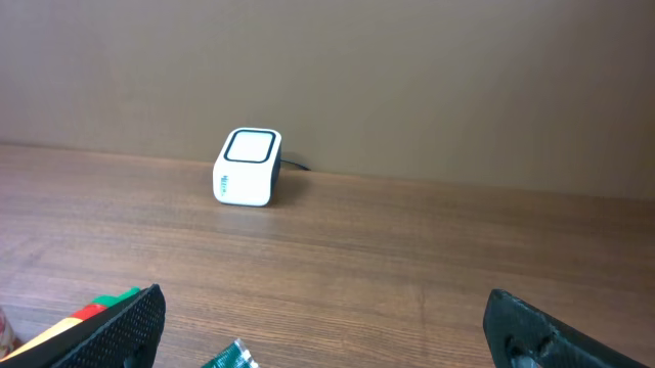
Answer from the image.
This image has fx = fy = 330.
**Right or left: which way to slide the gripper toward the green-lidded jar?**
Left!

